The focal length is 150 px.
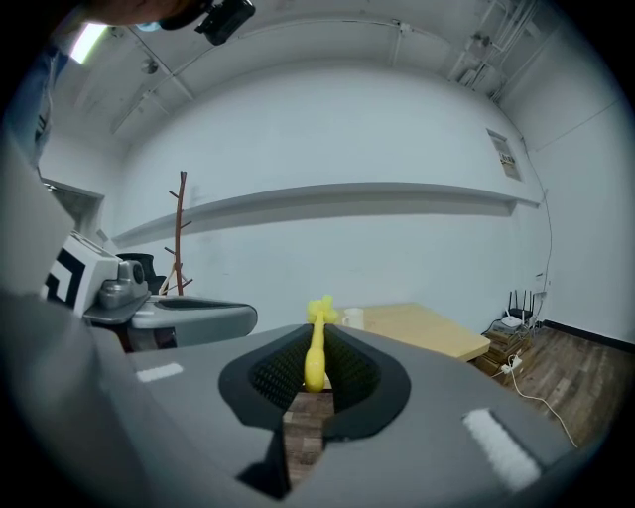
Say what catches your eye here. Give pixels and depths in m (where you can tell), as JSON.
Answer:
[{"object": "brush", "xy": [316, 347]}, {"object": "wall ledge", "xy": [347, 197], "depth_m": 0.941}]

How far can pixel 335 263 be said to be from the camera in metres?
0.933

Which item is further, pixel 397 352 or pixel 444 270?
pixel 444 270

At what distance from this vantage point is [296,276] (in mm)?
950

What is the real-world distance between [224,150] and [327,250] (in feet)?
3.423

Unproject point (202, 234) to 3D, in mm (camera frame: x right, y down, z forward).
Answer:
(-926, -136, 1020)

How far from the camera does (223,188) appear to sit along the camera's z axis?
0.851 m

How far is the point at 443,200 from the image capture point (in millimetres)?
884

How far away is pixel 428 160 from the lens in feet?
2.460

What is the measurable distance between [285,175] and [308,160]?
0.535 feet

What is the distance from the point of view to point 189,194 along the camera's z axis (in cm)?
87.8

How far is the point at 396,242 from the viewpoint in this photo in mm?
907

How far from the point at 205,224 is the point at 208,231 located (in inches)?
2.75

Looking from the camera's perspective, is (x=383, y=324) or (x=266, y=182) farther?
(x=266, y=182)

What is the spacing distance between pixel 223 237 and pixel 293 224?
54.5 cm

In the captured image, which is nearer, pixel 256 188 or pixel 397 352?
pixel 397 352

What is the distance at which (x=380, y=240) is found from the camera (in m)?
0.916

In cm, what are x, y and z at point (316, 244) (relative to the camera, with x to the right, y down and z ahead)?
(-1.8, -4.5, 94.8)
